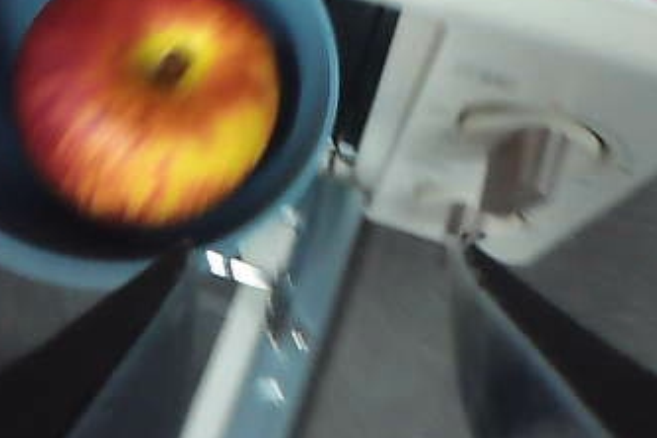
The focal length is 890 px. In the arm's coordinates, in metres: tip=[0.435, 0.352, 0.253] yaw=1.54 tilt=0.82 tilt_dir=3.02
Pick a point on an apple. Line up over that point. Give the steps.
Apple: at (148, 85)
Where the gripper would land: (277, 406)
Offset right in the image: about -0.040 m
Offset up in the image: about 0.066 m
Image right, in the arm's axes = (cos(yaw), sin(yaw)) = (cos(1.54), sin(1.54)) = (0.031, 1.000)
Image up, in the arm's axes = (-sin(yaw), cos(yaw)) = (-1.000, 0.031)
Move = offset right * image right + offset up * image up = -0.040 * (0.031, 1.000) + 0.066 * (-1.000, 0.031) = (-0.067, -0.038) m
Goal = tip + move = (0.435, 0.352) + (-0.067, -0.038) = (0.368, 0.314) m
Length of the move = sqrt((-0.067)^2 + (-0.038)^2) = 0.077 m
Already lined up (within 0.02 m)? 0.077 >= 0.02, so no
